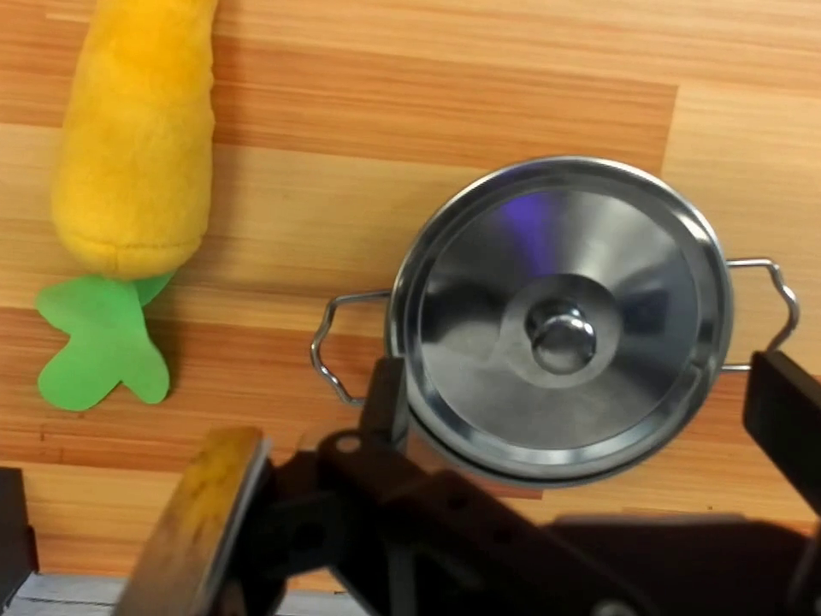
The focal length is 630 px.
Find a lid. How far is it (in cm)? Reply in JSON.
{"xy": [558, 411], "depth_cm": 19.5}
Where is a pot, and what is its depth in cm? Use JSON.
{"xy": [416, 331], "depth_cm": 18.5}
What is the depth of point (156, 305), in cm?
21.5
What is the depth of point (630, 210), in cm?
17.8
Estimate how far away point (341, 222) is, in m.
0.212
